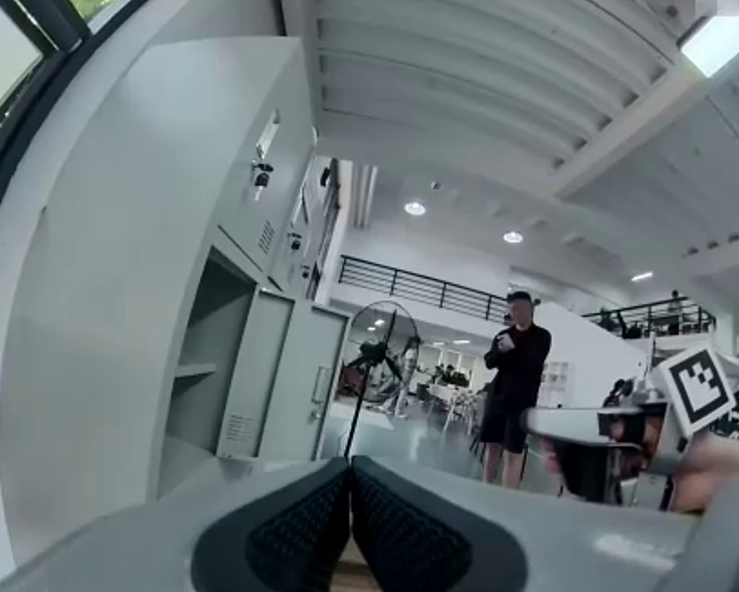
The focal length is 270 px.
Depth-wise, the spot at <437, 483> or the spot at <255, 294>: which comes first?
the spot at <437, 483>
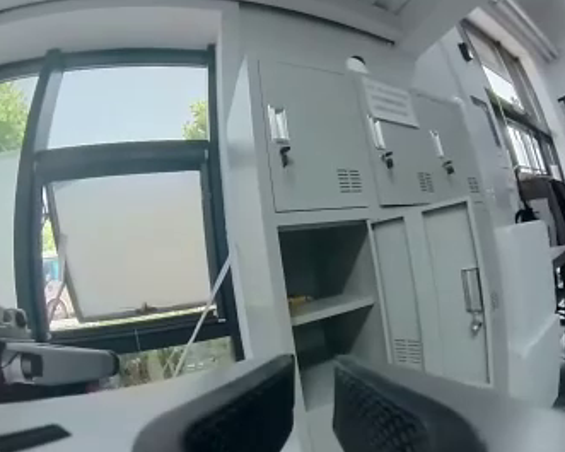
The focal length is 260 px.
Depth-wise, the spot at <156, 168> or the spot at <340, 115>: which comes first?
the spot at <340, 115>
